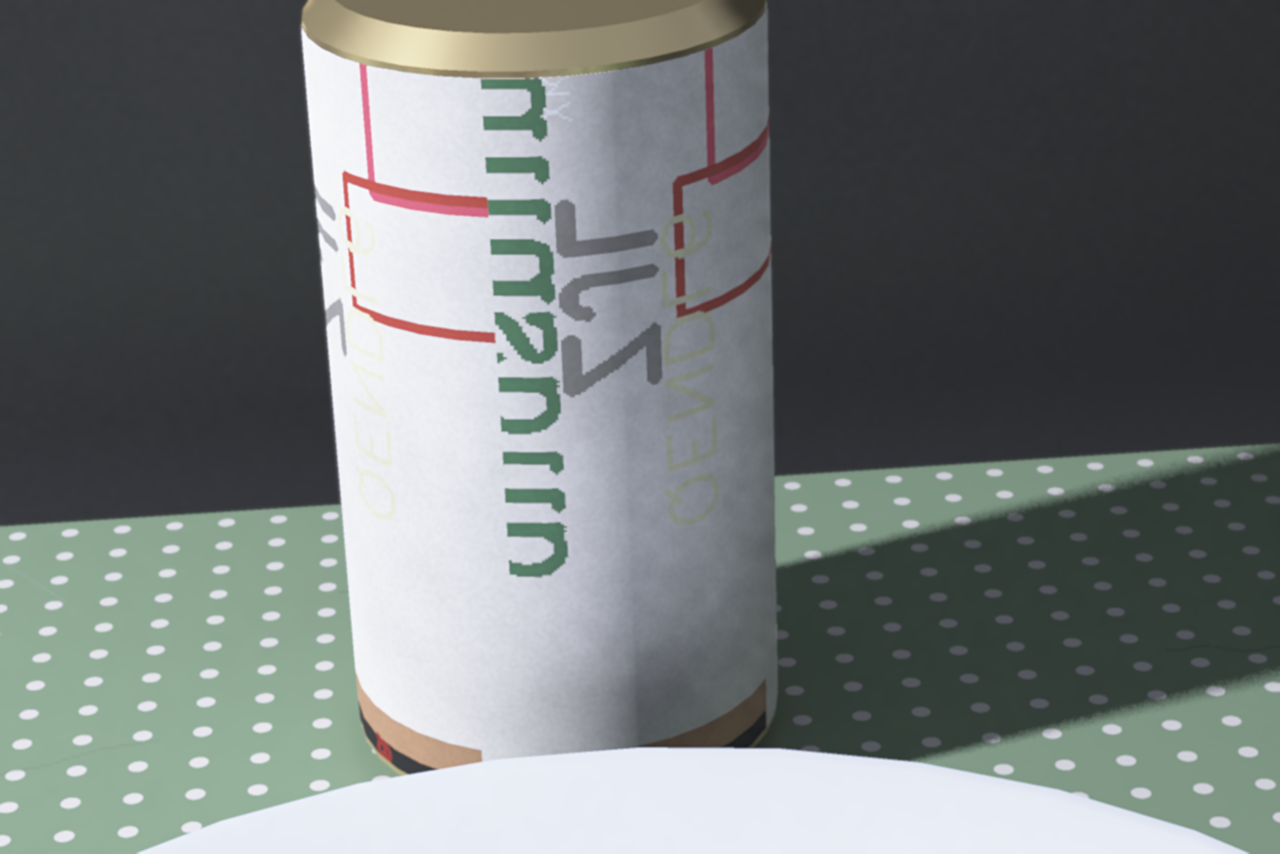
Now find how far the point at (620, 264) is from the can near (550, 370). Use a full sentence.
The can near (550, 370) and the point at (620, 264) sit about 2 centimeters from each other.
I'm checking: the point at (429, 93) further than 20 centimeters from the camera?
Yes
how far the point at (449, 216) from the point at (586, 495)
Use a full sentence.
Measured in 3D, the distance from the point at (449, 216) to the point at (586, 495) is 5 centimeters.
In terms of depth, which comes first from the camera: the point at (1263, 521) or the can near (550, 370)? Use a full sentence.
When the point at (1263, 521) and the can near (550, 370) are compared by distance to the camera, the closer is the can near (550, 370).
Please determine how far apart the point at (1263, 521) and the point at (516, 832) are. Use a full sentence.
Going straight from the point at (1263, 521) to the point at (516, 832) covers 18 centimeters.
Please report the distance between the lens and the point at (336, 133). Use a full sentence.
The camera's distance to the point at (336, 133) comes out to 40 centimeters.
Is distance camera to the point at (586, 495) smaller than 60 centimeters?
Yes
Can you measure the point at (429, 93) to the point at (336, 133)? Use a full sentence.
As the crow flies, the point at (429, 93) to the point at (336, 133) is 2 centimeters.
